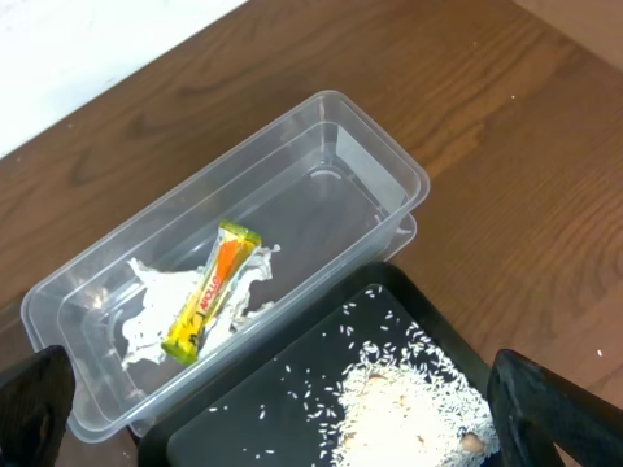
The sideways and vertical offset from the gripper's axis to the black tray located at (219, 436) is 50 mm to the left and 244 mm down.
The black tray lies ahead of the gripper tips, along the gripper axis, by 188 mm.
